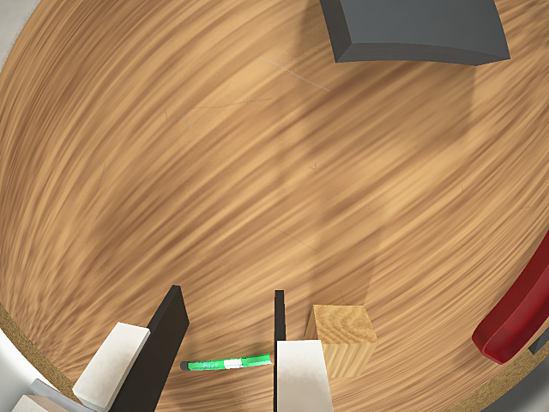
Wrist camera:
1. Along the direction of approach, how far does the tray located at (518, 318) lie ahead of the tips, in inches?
Close to 0.8 in.
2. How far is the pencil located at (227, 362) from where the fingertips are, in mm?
About 82 mm straight-line.
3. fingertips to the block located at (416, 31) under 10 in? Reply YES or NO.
YES
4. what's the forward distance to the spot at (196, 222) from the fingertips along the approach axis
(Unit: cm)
2.7 cm forward.
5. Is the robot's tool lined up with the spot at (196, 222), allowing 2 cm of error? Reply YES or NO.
NO
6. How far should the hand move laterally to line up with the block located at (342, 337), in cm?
From here, 5.6 cm right.
